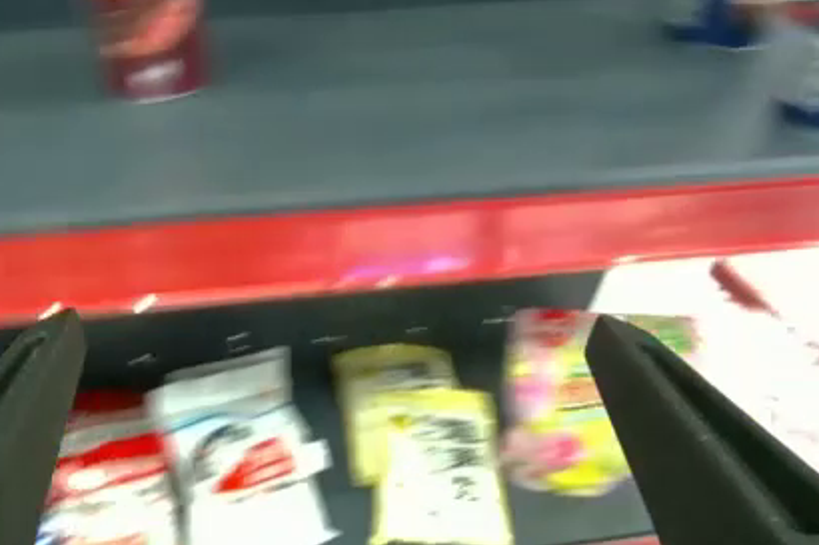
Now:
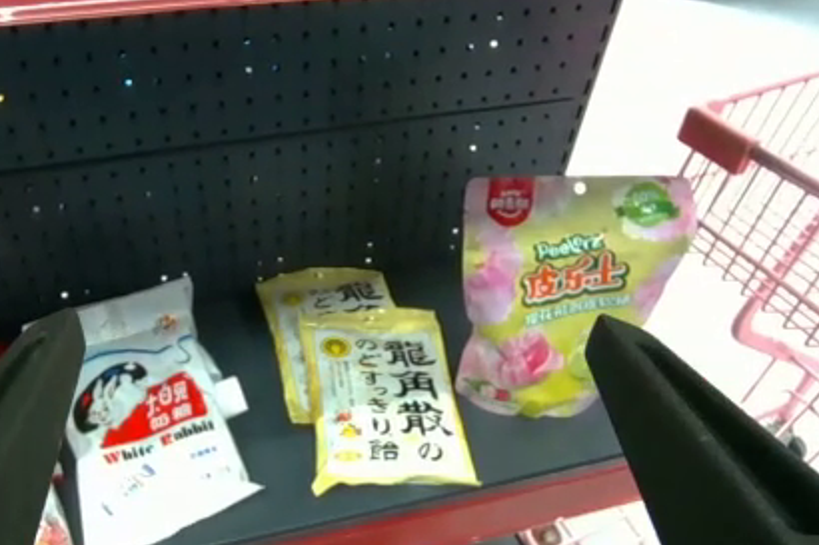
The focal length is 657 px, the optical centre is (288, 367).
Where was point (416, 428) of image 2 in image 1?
[464, 496]
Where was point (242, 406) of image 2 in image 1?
[326, 465]
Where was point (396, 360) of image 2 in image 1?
[451, 436]
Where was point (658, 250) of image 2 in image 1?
hidden
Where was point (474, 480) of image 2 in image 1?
[510, 544]
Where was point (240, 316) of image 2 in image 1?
[322, 384]
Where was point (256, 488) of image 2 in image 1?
[336, 533]
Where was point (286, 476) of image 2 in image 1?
[354, 527]
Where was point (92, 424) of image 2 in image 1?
[207, 474]
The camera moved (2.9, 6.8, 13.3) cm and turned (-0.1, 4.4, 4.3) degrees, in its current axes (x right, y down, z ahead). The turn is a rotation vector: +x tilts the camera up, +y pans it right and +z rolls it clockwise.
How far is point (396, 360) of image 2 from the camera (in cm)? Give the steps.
Same point in image 1: (451, 436)
Lens distortion: small
Without the rotation = (451, 436) rotated by (0.1, -4.4, -4.3) degrees = (403, 423)
Shift in y = 423 − 360 = 63 px
Pixels from centre = 423 − 367 = 56 px
Depth = (focal length × move down − pixels from centre × move ahead) / shift = (657 × 6.8 − 56 × 13.3) / 63 = (4467.6 − 744.8) / 63 = 3722.8 / 63 = 59.1 cm
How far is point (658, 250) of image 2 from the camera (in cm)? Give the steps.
Same point in image 1: hidden, so can't triangulate
Depth by eye ≈ 48.7 cm
